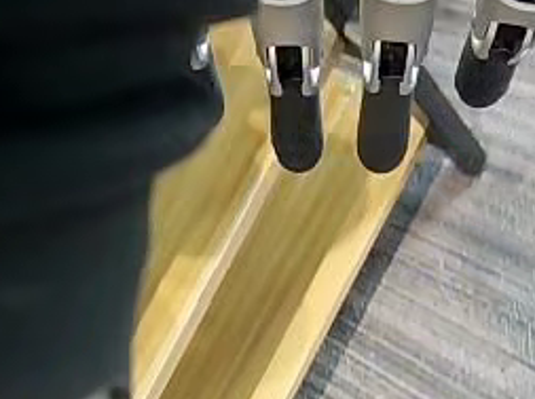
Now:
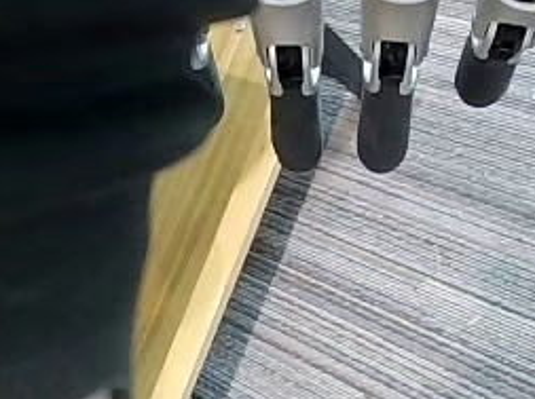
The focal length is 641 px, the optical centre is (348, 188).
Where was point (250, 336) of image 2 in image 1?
[321, 397]
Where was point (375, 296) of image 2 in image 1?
[458, 373]
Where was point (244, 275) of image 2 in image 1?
[327, 337]
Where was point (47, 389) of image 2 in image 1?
on the gripper
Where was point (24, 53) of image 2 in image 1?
on the gripper
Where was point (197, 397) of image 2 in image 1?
out of view
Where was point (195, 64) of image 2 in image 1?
on the gripper
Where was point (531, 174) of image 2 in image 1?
out of view
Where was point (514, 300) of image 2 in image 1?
out of view
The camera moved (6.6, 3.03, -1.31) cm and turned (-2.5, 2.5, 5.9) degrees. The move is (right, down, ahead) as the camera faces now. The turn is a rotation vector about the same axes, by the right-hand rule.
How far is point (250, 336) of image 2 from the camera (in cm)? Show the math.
Same point in image 1: (321, 397)
Lens distortion: small
Without the rotation = (321, 397) rotated by (2.5, -2.5, -5.9) degrees = (313, 370)
Shift in x = 313 - 250 = 63 px
Pixels from centre = 313 - 348 = -35 px
Depth = (focal length · move right - pixels from centre · move ahead) / shift = (641 · 6.6 - (-35) · (-1.31)) / 63 = (4230.6 - 45.85) / 63 = 4184.75 / 63 = 66.4 cm
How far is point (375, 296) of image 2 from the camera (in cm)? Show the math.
Same point in image 1: (458, 373)
Lens distortion: small
Without the rotation = (458, 373) rotated by (2.5, -2.5, -5.9) degrees = (445, 331)
Shift in x = 445 - 375 = 70 px
Pixels from centre = 445 - 348 = 97 px
Depth = (focal length · move right - pixels from centre · move ahead) / shift = (641 · 6.6 - 97 · (-1.31)) / 70 = (4230.6 - (-127.07)) / 70 = 4357.67 / 70 = 62.3 cm
